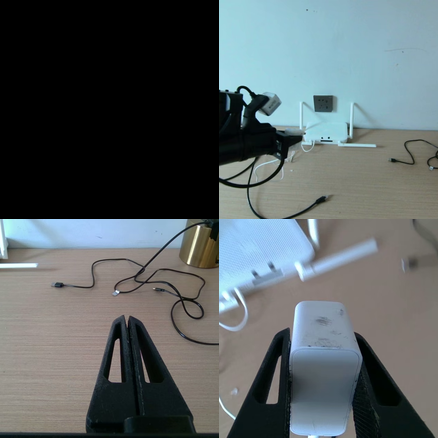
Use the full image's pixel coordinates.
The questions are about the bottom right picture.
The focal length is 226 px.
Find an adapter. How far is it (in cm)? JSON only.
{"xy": [324, 371], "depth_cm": 9.7}
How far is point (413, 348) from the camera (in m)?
0.408
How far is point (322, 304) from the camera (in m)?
0.126
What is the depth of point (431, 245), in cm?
48.7
